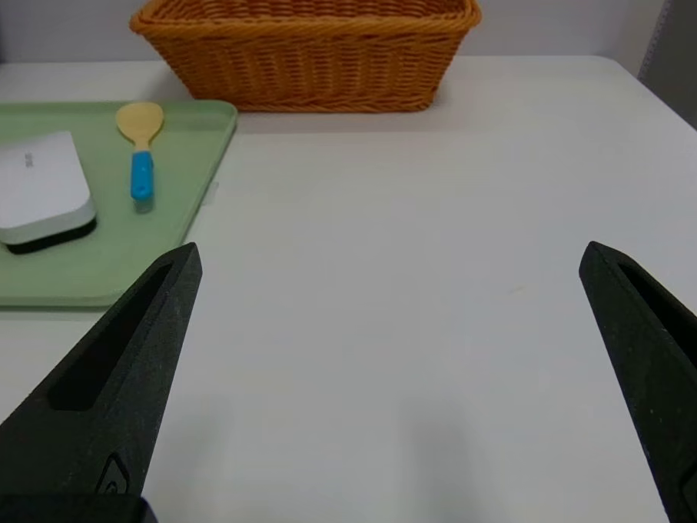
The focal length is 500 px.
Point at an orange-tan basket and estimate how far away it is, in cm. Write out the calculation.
Location: (311, 54)
Edges: (161, 56), (453, 56)
Apparent size = 453 - 161 = 292 px
True size ≈ 24.6 cm
Distance = focal length × true size / apparent size = 500 × 24.6 / 292 = 42.1 cm
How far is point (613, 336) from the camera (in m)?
0.104
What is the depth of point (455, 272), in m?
0.292
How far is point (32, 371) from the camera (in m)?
0.243
